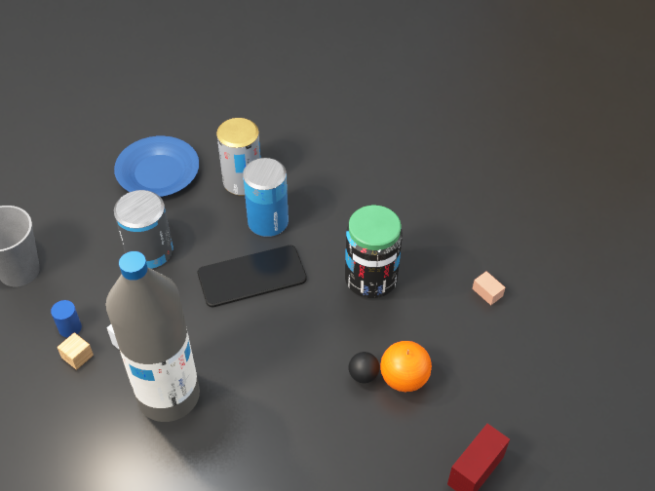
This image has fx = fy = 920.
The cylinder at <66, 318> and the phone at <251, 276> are 0.28 m apart.
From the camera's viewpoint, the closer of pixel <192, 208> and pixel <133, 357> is pixel <133, 357>.
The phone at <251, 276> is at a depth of 1.43 m.
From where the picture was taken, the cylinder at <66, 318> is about 1.33 m away.
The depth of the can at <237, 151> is 1.45 m.
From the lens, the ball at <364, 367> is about 1.29 m away.
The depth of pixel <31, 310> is 1.40 m.
